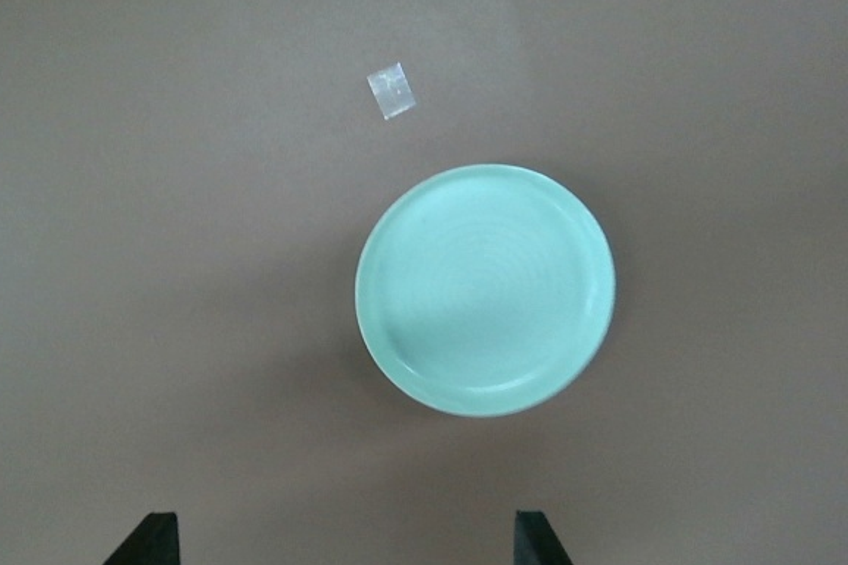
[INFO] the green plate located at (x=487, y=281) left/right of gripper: Right
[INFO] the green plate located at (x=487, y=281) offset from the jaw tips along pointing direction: 10 in
